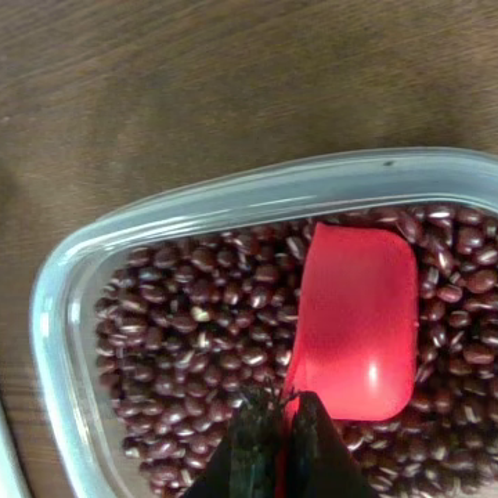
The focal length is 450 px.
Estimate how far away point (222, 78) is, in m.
0.184
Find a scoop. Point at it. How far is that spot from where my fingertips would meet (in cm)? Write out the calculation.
Where the fingertips would meet: pixel (289, 413), depth ≈ 9.5 cm
Scoop: pixel (354, 352), depth ≈ 10.8 cm
Forward = object depth - fingertip depth = 10.8 - 9.5 = 1.3 cm
Right of the fingertips ≈ 1.6 cm
Down from the fingertips ≈ -1.0 cm
Total distance = sqrt(forward^2 + right^2 + down^2) = sqrt(1.3^2 + 1.6^2 + (-1.0)^2) = 2.3 cm
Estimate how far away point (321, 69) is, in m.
0.169
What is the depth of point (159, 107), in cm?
19.7
